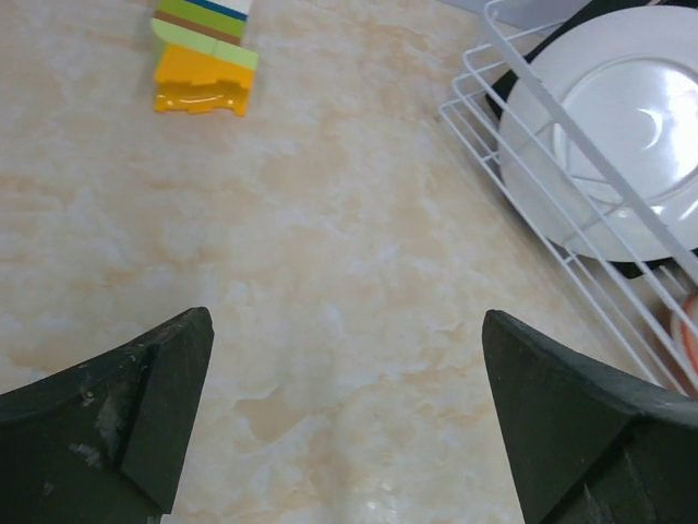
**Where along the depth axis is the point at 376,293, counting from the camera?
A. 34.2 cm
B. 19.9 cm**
A

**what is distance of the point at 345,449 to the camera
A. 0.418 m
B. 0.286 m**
B

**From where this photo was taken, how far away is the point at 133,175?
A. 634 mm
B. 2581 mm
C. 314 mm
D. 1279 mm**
C

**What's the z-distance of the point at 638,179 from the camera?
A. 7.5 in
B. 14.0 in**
B

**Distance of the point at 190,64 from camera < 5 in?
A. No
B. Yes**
A

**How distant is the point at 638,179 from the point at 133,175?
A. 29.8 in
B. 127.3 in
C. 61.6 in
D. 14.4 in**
D

